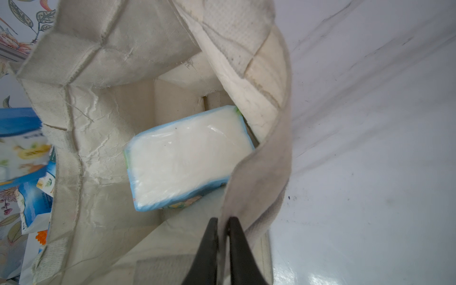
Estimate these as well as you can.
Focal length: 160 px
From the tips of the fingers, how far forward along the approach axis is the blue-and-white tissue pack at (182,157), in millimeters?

approximately 56 millimeters

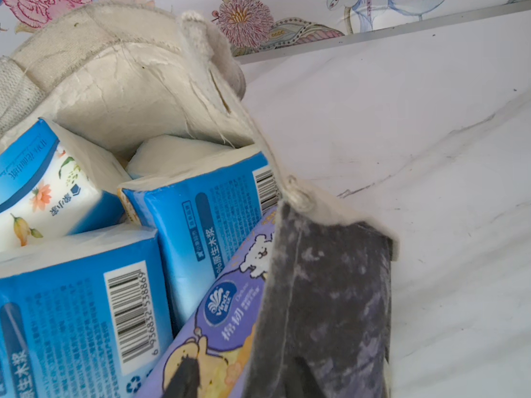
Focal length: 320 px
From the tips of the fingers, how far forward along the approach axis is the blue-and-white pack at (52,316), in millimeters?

approximately 36 millimeters

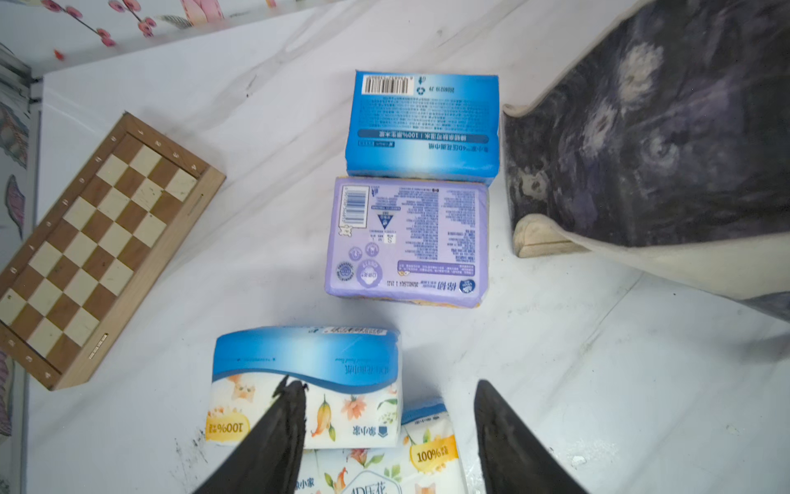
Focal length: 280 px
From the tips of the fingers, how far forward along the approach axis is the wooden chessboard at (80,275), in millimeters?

approximately 164 millimeters

